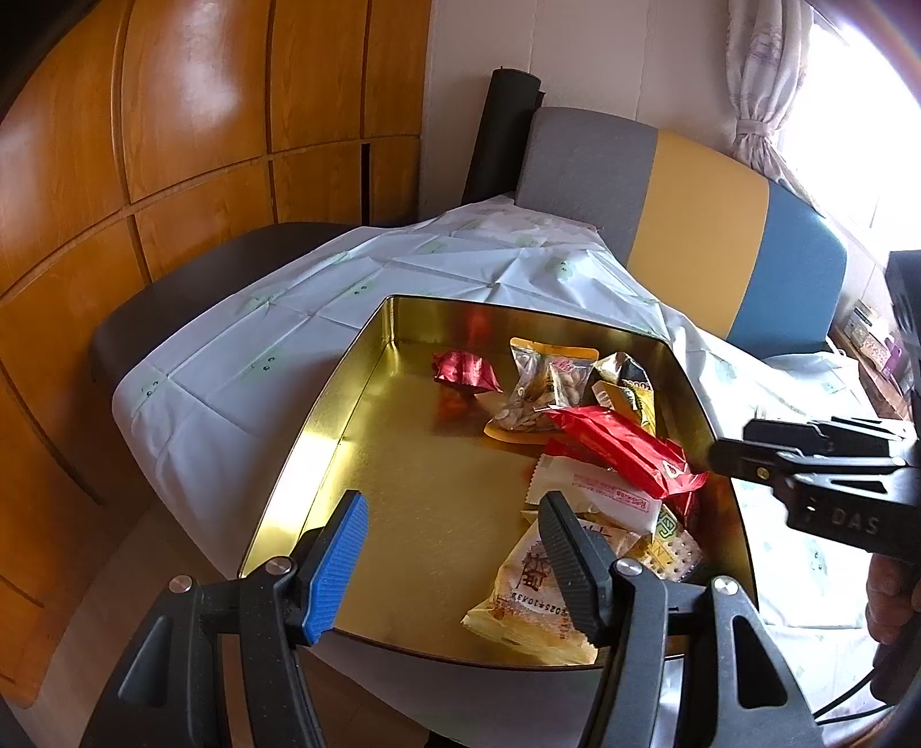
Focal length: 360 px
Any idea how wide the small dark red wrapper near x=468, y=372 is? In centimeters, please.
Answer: I'd say 5 cm.
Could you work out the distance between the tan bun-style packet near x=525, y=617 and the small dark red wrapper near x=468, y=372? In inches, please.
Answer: About 7 in apart.
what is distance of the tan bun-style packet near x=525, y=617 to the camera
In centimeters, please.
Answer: It's 15 cm away.
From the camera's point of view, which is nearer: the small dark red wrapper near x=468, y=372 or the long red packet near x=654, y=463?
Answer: The long red packet, I think.
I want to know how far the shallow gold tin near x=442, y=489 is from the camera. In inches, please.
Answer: It's about 9 in away.
